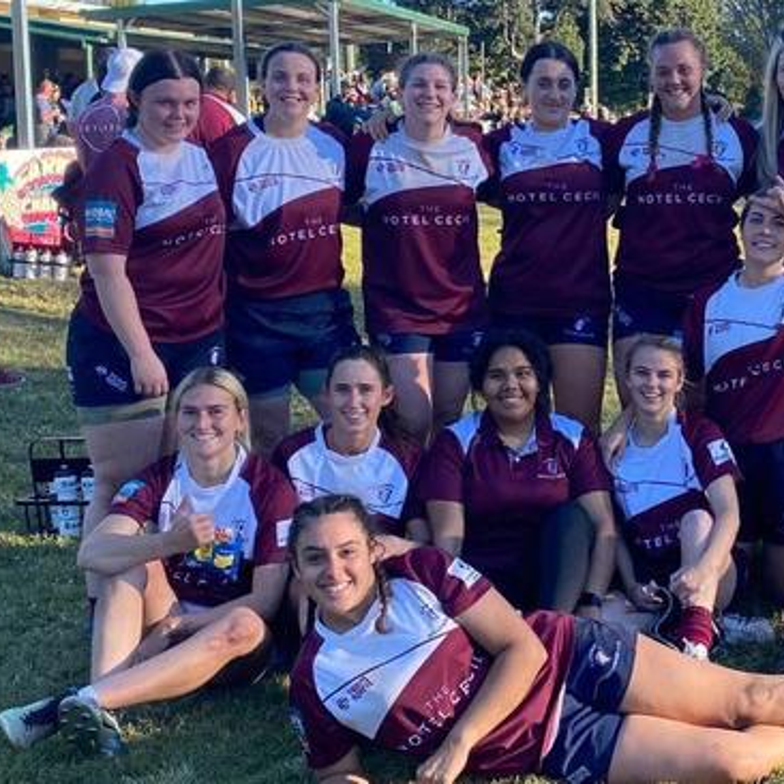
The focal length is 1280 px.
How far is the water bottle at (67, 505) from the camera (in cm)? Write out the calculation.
Edges: (64, 464), (69, 538)
True size: about 30.0 cm
Size in pixels = sqrt((69 - 64)^2 + (538 - 464)^2) = 74 px
Depth = focal length * true size / size in pixels = 1280 * 30.0 / 74 = 518.9 cm
